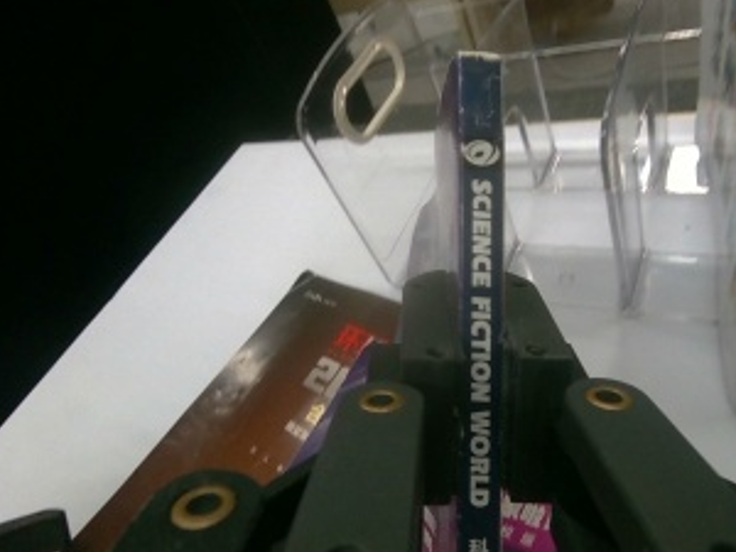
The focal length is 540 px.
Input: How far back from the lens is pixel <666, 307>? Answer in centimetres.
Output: 27.3 cm
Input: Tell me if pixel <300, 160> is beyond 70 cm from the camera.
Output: nope
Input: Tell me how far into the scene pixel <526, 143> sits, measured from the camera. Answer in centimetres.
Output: 38.8 cm
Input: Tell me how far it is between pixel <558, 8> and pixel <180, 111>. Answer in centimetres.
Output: 124.7 cm
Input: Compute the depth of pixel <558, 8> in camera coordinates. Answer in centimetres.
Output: 172.8 cm
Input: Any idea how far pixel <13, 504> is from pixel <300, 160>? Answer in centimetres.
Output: 37.2 cm
